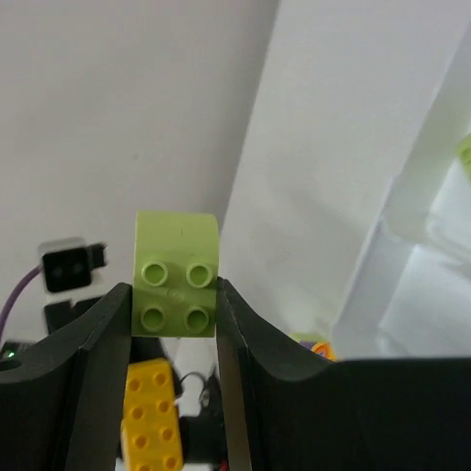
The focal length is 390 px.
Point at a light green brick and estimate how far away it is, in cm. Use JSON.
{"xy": [174, 290], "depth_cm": 14.1}
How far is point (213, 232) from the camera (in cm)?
14.9
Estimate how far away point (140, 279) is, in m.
0.141
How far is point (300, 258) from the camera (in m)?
0.427
